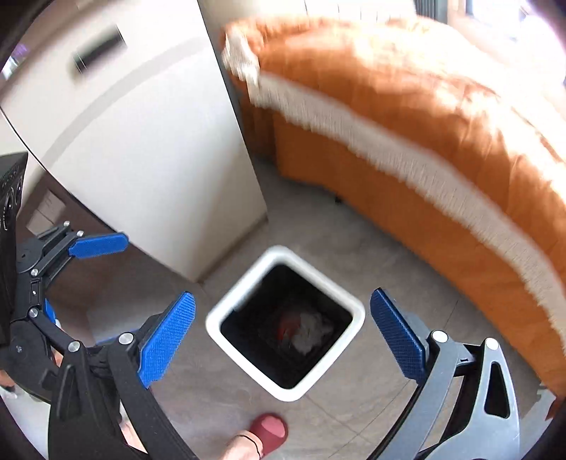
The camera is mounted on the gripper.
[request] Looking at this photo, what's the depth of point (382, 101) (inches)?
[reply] approximately 12.1 in
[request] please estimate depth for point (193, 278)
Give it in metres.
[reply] approximately 0.619 m
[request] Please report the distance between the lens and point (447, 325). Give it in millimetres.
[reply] approximately 506 mm
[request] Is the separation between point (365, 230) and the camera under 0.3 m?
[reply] no
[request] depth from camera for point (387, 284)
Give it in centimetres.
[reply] approximately 61.9 cm
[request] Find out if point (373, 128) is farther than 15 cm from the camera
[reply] yes
